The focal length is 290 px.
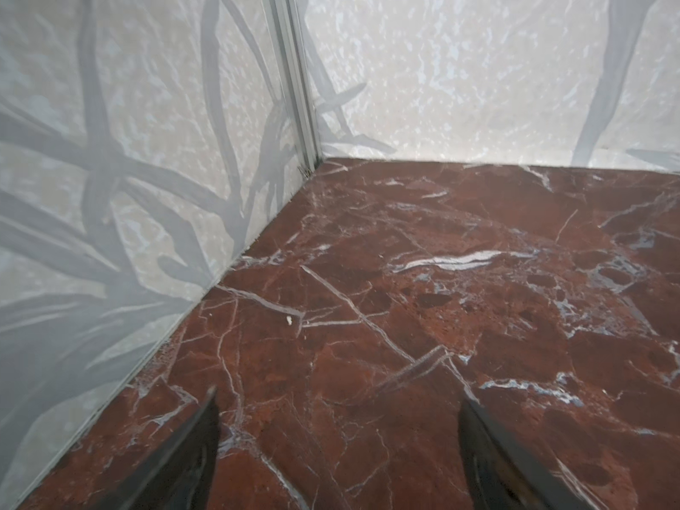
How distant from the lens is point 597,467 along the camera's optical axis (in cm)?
14.9

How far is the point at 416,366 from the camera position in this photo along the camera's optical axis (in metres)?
0.20

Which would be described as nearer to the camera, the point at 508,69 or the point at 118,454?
the point at 118,454

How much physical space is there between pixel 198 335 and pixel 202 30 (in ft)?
0.98

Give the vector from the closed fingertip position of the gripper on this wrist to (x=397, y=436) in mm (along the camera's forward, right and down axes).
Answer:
(78, 35, 51)

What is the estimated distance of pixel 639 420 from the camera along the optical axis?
16.0cm

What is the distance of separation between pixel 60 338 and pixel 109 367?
0.05 meters

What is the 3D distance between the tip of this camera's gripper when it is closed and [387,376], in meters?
0.11

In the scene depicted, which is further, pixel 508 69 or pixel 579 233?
pixel 508 69

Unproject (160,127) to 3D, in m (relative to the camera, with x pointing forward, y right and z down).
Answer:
(0.283, -0.178, -0.118)

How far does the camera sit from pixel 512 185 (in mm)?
337

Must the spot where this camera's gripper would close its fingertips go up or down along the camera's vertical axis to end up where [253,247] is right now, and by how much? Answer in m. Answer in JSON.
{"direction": "up", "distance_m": 0.058}

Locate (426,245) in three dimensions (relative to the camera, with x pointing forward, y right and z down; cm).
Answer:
(28.8, 8.7, -1.0)

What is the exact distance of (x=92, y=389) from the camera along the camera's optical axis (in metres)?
0.26

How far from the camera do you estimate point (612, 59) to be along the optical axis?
0.31 metres

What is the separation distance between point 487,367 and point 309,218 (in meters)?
0.24

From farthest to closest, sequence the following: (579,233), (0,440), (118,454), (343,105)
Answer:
(343,105), (579,233), (0,440), (118,454)

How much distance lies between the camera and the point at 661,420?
15.9 centimetres

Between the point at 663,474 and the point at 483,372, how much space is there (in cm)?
8.6

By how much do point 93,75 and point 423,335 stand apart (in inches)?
12.78

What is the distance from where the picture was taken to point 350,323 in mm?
235

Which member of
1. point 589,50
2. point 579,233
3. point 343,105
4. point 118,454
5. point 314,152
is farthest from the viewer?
point 314,152

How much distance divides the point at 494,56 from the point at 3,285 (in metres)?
0.51

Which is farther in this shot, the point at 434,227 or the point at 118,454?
the point at 434,227

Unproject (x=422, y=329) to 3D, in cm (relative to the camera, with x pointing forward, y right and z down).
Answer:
(22.1, 6.3, 5.4)

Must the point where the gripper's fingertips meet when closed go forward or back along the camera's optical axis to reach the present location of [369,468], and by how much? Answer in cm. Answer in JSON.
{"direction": "forward", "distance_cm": 6.9}

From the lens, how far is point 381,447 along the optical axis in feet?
0.56
